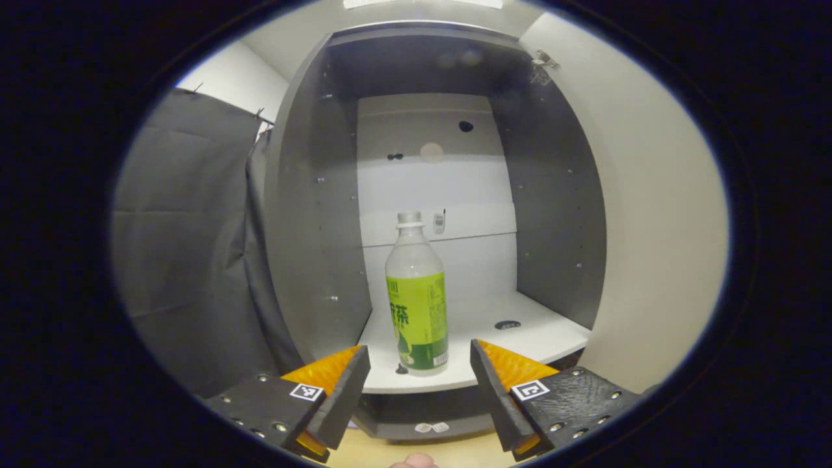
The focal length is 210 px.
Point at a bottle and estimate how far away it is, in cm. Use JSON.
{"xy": [414, 270], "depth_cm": 20.6}
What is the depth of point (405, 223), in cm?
22.6
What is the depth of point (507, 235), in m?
0.48
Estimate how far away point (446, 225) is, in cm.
47.5
